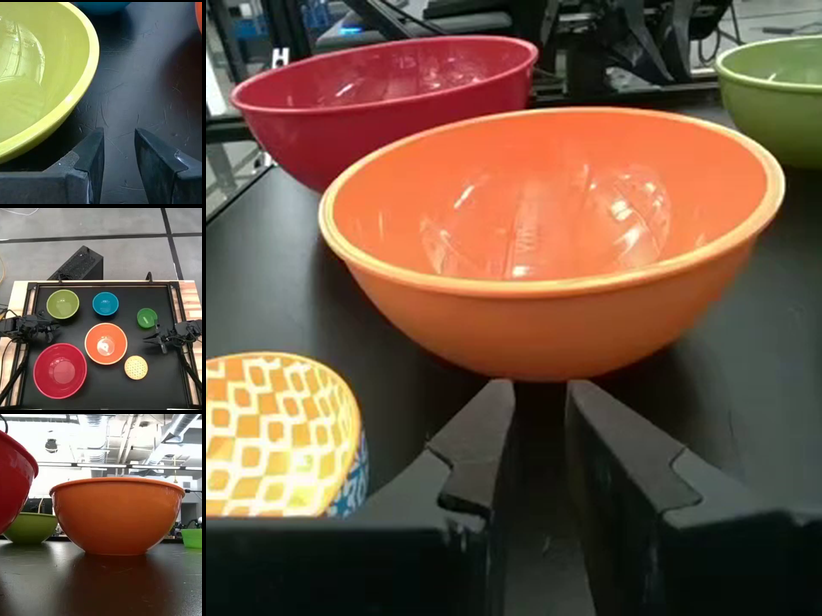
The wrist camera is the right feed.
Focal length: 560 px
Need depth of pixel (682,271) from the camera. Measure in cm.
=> 20.6
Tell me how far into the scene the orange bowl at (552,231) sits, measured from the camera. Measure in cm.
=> 36.2
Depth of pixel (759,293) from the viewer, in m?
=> 0.355
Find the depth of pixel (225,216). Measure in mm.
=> 517
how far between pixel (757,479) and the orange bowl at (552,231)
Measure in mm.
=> 189
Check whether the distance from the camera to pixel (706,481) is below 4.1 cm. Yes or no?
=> No.
